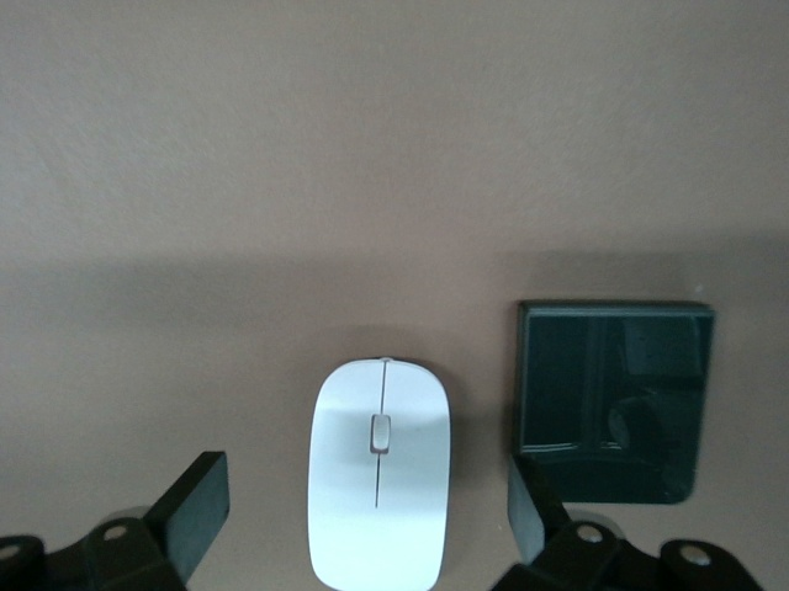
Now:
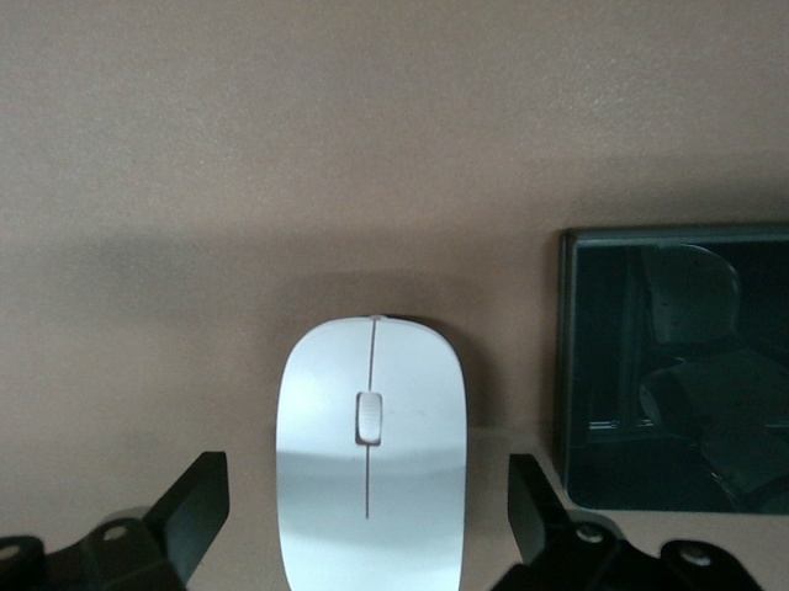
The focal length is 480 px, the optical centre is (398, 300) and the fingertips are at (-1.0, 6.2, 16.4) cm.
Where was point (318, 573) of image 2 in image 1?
[337, 548]
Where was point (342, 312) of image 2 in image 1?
[359, 353]
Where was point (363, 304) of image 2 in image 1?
[375, 348]
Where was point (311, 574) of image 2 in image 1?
[332, 549]
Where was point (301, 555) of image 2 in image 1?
[325, 534]
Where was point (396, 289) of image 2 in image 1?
[399, 338]
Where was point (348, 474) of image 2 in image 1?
[364, 473]
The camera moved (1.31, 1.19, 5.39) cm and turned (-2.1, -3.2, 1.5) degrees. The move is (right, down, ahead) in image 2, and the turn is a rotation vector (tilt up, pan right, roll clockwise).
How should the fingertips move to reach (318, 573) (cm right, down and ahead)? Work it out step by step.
Match in image 1: (337, 548)
Lens distortion: small
Corrected for the turn = (337, 548) rotated by (2.1, 3.2, -1.5) degrees = (371, 526)
Parallax in x = 371 − 318 = 53 px
Pixels from centre = 371 − 398 = -27 px
Depth = (focal length × move right − pixels from centre × move ahead) / parallax = (480 × 1.31 − (-27) × 5.39) / 53 = (628.8 − (-145.53)) / 53 = 774.33 / 53 = 14.6 cm
Right of the camera = (x − centre x) × depth / focal length = (318 − 398) × 14.6 / 480 = -2.4 cm
Down from the camera = (y − centre y) × depth / focal length = (573 − 300) × 14.6 / 480 = 8.3 cm
From the fingertips = (right, down, depth) − fingertips = (-2.4, 8.3, 14.6) − (-1.0, 6.2, 16.4) = (-1.4, 2.1, -1.8) cm
Would closing now pinch that exact spot? no
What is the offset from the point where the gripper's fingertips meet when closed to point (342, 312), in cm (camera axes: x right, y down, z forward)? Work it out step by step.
Match in image 1: (359, 353)
Lens distortion: small
Corrected for the turn = (359, 353) rotated by (2.1, 3.2, -1.5) degrees = (387, 336)
Parallax in x = 387 − 342 = 45 px
Pixels from centre = 387 − 398 = -11 px
Depth = (focal length × move right − pixels from centre × move ahead) / parallax = (480 × 1.31 − (-11) × 5.39) / 45 = (628.8 − (-59.29)) / 45 = 688.09 / 45 = 15.3 cm
Right of the camera = (x − centre x) × depth / focal length = (342 − 398) × 15.3 / 480 = -1.8 cm
Down from the camera = (y − centre y) × depth / focal length = (312 − 300) × 15.3 / 480 = 0.4 cm
From the fingertips = (right, down, depth) − fingertips = (-1.8, 0.4, 15.3) − (-1.0, 6.2, 16.4) = (-0.8, -5.8, -1.1) cm
Would closing now pinch that exact spot? no
